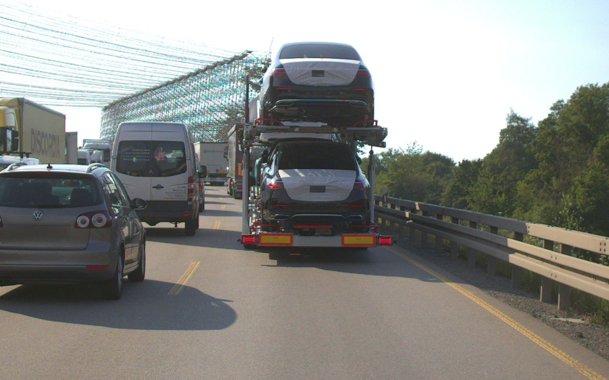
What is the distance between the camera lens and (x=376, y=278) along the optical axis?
62.0 feet

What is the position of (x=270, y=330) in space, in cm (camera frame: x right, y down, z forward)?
(-33, 135, 1258)

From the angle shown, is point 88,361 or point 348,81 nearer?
point 88,361

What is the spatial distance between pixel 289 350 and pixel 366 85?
1011 centimetres

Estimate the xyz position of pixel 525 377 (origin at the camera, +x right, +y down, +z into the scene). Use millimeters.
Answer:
(1662, 1404, 9798)

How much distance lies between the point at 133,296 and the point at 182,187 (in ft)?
45.1

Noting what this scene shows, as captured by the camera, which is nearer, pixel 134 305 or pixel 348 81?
pixel 134 305

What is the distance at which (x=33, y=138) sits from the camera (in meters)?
47.1

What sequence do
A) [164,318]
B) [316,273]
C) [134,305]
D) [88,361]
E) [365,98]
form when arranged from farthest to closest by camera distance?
[365,98] → [316,273] → [134,305] → [164,318] → [88,361]

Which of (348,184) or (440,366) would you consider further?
(348,184)

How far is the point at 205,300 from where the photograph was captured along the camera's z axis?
50.3 ft

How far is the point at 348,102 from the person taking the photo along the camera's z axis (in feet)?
69.5

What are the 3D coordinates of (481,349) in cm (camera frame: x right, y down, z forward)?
(155, 139, 1142)

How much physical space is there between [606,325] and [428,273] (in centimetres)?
611

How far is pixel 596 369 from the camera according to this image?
1028 centimetres

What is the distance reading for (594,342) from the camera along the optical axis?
12033mm

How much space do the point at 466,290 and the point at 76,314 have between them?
18.1 feet

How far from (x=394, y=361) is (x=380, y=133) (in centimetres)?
1402

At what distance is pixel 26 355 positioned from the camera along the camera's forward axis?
421 inches

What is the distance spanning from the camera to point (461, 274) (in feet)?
65.4

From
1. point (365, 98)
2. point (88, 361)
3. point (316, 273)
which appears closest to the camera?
point (88, 361)

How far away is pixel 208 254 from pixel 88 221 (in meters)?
8.94

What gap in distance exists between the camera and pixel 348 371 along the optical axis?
33.1 ft
